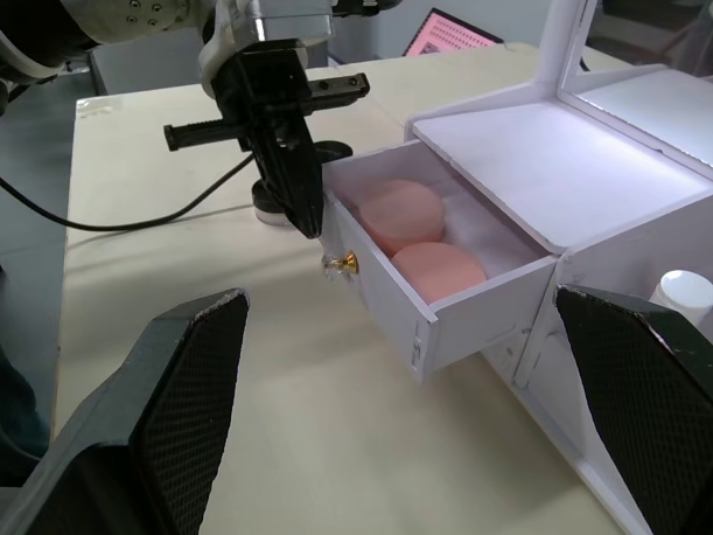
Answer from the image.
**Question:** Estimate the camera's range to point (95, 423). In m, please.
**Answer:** 0.058 m.

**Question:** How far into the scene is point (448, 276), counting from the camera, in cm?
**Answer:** 24.3 cm.

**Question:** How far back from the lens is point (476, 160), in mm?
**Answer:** 277 mm.

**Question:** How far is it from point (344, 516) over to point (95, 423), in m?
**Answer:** 0.214 m.

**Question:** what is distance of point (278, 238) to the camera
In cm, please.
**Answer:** 41.1 cm.

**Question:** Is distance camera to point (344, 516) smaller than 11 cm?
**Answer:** No.

